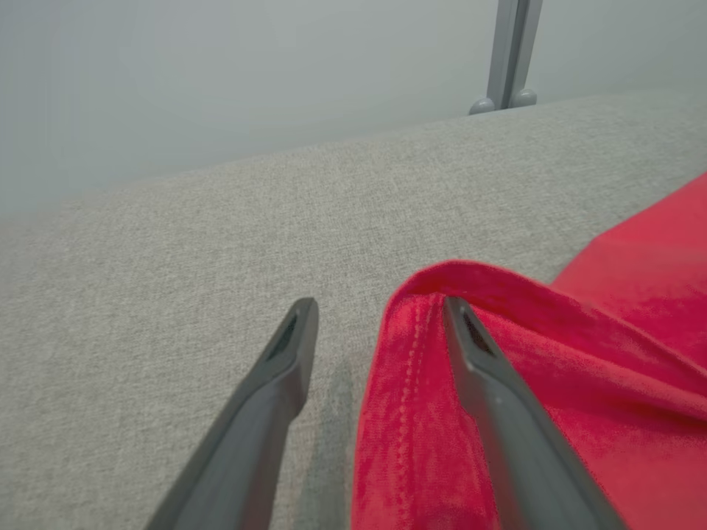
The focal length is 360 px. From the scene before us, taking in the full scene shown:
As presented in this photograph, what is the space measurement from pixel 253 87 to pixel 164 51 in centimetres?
10.3

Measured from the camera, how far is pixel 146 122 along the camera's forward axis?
502mm

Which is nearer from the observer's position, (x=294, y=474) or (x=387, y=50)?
(x=294, y=474)

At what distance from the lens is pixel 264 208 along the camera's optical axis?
218 millimetres

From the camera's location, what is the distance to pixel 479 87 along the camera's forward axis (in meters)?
0.524

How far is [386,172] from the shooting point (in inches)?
8.83

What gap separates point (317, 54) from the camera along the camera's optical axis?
467 millimetres

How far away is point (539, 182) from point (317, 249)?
0.126 metres

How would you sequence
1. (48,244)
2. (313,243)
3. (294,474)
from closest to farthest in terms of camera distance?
(294,474), (313,243), (48,244)

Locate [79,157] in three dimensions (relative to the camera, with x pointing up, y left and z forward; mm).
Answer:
(147, 373, 522)

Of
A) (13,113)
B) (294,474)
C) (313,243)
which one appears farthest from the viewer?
(13,113)

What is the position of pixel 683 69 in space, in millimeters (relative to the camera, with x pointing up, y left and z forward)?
(325, -541, 531)

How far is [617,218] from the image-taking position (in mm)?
159

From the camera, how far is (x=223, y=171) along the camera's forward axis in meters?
0.264

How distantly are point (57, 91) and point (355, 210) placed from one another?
476 millimetres

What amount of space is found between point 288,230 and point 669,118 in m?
0.258

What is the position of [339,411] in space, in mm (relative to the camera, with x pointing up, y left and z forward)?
(-51, 5, 122)

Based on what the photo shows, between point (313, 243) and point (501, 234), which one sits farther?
point (313, 243)

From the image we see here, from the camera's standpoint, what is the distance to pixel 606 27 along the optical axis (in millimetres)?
484

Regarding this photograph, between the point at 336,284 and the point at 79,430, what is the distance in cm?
11.1

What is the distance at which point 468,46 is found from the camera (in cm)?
48.1

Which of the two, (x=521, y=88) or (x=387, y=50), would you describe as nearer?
(x=387, y=50)

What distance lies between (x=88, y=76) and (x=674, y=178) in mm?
585
